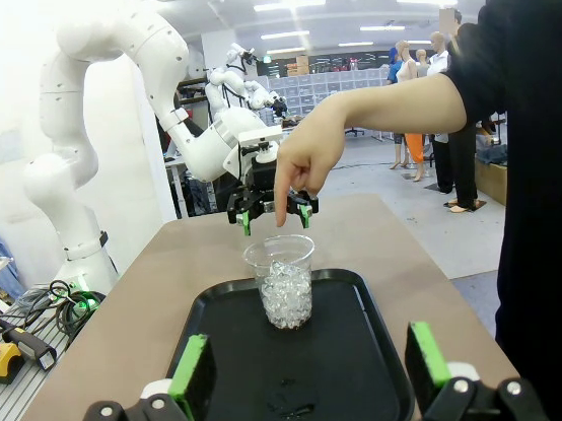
### Is the spot at pixel [527, 102] nearer than 2.4 feet to the camera or not?
Yes.

### Range to the spot at pixel [32, 5] in feet? Roughly is fine. Just the number.
5

### whats closer to the camera the spot at pixel [512, 47] or the spot at pixel [94, 144]
spot at pixel [512, 47]

### Who is nearer to the camera, the spot at pixel [229, 128] or the spot at pixel [485, 288]?
spot at pixel [229, 128]

### What's the 3D distance the spot at pixel [94, 144] to the spot at pixel [527, 102] in feet? Roughly is fine. Just the number.
6

### How far back from the lens is the spot at pixel [128, 80] in feet? Roughly is fine. Just the number.
5

